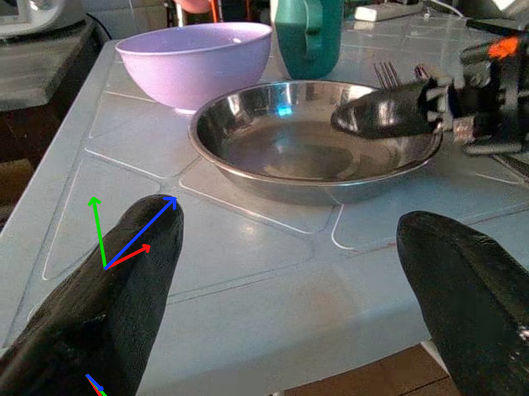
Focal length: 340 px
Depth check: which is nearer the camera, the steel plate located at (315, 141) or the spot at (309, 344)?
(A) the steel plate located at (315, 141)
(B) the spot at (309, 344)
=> B
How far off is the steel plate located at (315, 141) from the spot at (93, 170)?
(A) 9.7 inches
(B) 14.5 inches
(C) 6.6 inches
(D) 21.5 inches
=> C
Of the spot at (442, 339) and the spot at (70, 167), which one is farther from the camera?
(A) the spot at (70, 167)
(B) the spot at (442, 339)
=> A
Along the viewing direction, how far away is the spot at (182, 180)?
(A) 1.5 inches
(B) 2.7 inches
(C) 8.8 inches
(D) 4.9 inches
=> C
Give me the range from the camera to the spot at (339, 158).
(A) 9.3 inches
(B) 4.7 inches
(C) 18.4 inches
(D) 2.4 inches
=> A
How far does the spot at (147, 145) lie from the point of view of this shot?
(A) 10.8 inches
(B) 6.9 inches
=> A
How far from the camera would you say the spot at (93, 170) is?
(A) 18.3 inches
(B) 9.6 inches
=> B
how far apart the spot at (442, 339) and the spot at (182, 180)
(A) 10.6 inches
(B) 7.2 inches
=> B
